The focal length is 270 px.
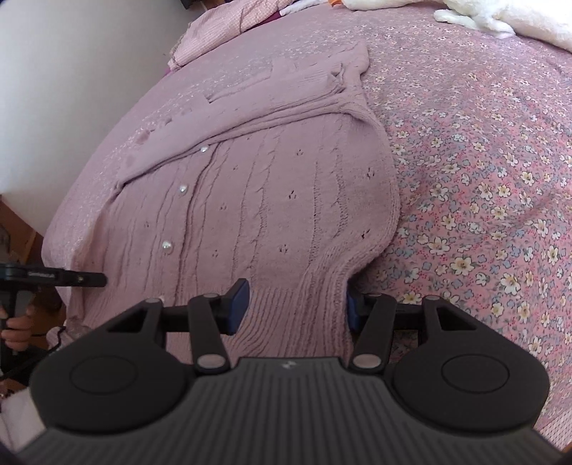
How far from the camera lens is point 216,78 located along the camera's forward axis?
573mm

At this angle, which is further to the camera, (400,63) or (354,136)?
(400,63)

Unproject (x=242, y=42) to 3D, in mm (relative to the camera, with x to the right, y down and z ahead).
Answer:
(-171, -642, 774)

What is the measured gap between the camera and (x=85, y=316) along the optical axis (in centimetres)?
26.2

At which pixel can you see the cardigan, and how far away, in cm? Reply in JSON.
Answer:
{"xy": [268, 196], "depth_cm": 21.9}

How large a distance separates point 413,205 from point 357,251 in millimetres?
50

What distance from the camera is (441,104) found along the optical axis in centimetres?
18.9

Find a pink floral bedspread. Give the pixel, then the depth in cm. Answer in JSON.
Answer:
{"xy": [483, 161], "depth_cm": 14.1}

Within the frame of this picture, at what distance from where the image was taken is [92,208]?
447mm

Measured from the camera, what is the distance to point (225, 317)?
91mm

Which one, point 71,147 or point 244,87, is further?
point 71,147

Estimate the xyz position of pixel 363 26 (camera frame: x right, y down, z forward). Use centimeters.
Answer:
(14.0, -38.1, 39.8)

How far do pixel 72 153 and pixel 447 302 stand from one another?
7.439 ft

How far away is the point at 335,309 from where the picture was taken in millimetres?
118

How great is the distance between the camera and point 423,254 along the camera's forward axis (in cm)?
13.2

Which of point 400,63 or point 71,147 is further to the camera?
point 71,147

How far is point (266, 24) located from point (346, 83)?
914mm

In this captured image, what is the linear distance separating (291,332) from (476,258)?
0.107 metres

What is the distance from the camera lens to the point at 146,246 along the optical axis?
0.269m

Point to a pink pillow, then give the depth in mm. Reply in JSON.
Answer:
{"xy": [222, 32], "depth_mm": 938}
